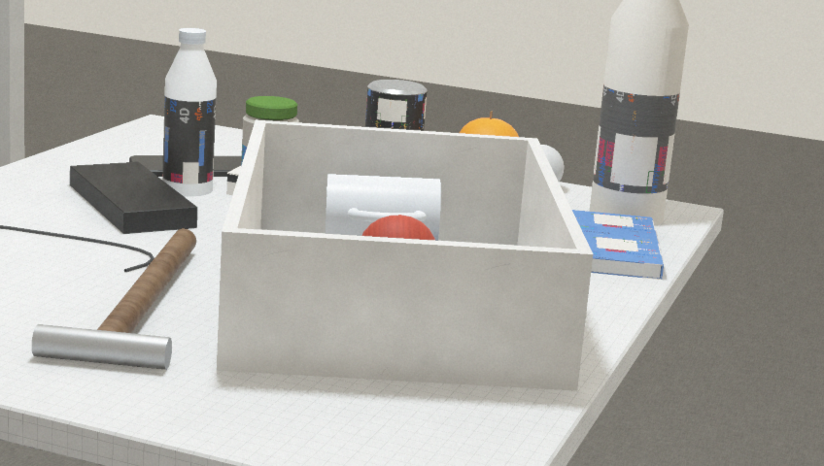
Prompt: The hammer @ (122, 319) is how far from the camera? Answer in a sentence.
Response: The range from the camera to the hammer @ (122, 319) is 1.26 metres.

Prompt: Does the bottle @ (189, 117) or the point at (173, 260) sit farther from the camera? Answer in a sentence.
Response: Of the bottle @ (189, 117) and the point at (173, 260), the more distant from the viewpoint is the bottle @ (189, 117).

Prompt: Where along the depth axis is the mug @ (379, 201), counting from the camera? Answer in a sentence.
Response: From the lens, the mug @ (379, 201) is about 1.48 metres away.

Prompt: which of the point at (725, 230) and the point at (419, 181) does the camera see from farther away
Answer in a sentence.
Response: Between the point at (725, 230) and the point at (419, 181), the greater distance from the camera belongs to the point at (725, 230).

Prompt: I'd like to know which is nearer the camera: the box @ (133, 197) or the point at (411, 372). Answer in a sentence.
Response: Between the box @ (133, 197) and the point at (411, 372), the lens is nearest to the point at (411, 372).

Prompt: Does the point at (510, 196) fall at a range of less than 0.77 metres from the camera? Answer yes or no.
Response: No

